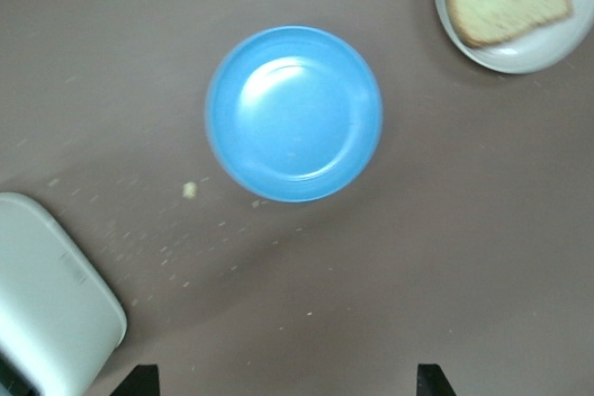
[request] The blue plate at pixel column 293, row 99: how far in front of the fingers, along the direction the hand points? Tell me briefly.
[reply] Roughly 36.4 cm ahead of the tips.
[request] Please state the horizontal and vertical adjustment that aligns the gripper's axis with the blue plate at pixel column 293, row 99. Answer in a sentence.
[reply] Go 1.9 cm left and 15.9 cm up.
